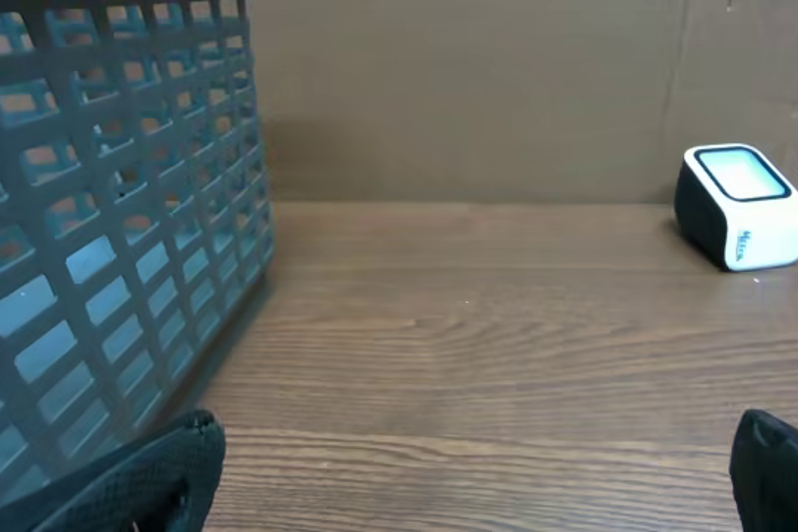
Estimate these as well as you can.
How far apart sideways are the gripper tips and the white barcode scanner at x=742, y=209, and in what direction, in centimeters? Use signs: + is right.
25.2
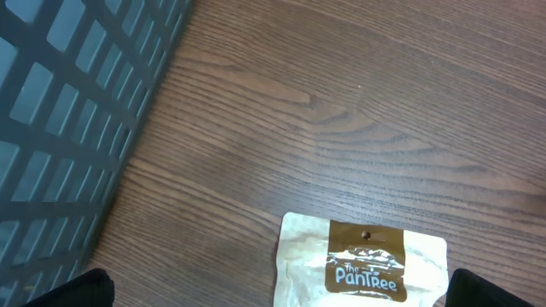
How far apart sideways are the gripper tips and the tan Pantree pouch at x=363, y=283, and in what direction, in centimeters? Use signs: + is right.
7.8
